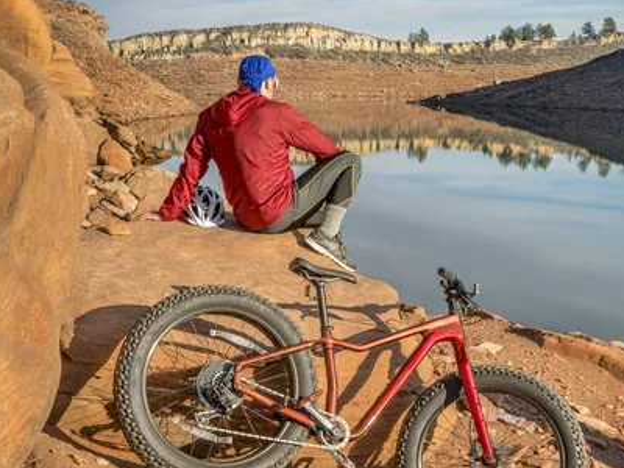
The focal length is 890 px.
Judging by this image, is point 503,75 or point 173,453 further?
point 503,75

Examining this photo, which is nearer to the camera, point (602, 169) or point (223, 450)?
point (223, 450)

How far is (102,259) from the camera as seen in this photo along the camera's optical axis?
570 cm

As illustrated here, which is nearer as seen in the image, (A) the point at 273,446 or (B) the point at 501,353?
(A) the point at 273,446

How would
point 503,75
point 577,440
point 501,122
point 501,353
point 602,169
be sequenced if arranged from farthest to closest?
point 503,75, point 501,122, point 602,169, point 501,353, point 577,440

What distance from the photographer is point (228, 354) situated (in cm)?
495

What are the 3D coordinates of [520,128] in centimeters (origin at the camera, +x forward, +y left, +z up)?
(4184, -984, 498)

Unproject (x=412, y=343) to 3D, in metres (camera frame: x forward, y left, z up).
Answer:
(5.50, -0.63, -0.68)

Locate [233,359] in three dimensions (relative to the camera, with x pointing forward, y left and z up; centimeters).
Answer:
(482, 42, -68)

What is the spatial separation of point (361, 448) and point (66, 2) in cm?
4344

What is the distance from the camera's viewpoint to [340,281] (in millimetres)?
5913

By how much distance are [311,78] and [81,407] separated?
222ft

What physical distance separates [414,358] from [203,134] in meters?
2.46

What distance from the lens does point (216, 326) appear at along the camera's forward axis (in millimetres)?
4958

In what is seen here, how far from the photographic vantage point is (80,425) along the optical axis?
5021mm

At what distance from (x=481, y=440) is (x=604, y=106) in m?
52.0

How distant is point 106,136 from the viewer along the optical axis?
49.6 feet

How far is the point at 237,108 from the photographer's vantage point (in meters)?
5.93

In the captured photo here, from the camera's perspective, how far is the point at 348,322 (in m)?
5.46

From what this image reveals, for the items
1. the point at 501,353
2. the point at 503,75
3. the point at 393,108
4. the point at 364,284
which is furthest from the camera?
the point at 503,75

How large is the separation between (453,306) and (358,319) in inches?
36.3

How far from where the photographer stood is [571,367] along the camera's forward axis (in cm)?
787

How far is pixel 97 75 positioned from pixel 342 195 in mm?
32789
